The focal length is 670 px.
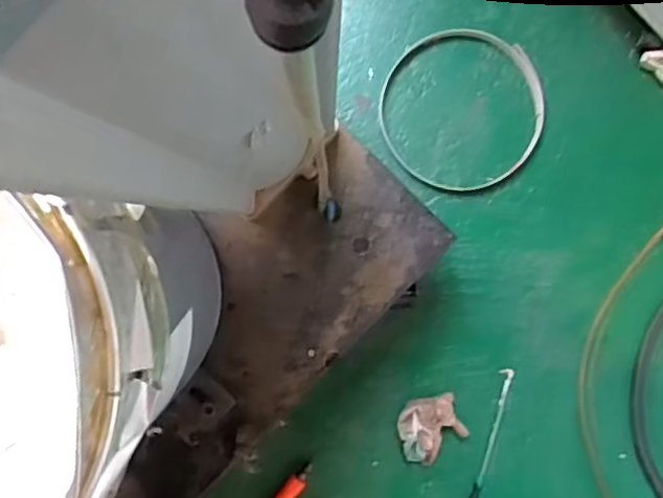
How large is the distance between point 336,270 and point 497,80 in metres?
0.361

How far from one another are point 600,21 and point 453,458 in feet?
1.966

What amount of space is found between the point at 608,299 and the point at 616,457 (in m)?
0.210

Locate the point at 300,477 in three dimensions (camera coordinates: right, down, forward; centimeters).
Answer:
(-4.0, 29.5, 86.9)

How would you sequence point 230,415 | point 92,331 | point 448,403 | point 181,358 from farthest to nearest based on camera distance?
point 448,403, point 230,415, point 181,358, point 92,331

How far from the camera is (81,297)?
1.106ft

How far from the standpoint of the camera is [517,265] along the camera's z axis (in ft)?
2.882

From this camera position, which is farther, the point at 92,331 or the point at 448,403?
the point at 448,403

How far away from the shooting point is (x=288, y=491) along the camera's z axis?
0.870 metres

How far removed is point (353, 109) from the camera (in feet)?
2.873

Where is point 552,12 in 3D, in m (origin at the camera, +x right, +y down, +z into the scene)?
(0.283, -0.303, 0.861)

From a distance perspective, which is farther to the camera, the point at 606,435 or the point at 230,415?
the point at 606,435

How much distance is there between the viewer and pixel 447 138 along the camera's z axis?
0.882m

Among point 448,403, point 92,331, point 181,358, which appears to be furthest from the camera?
point 448,403

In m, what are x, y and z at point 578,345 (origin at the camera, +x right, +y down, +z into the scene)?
(0.317, 0.124, 0.864)

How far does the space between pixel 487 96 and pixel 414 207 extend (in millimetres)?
257

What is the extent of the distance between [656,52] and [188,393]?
69.4 centimetres

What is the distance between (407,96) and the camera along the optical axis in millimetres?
878

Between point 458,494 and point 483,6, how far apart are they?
63.5cm

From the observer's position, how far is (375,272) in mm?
713

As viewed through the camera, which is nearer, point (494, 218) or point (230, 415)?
point (230, 415)

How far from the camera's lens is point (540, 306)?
87.1cm

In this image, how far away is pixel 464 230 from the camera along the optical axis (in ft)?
2.878
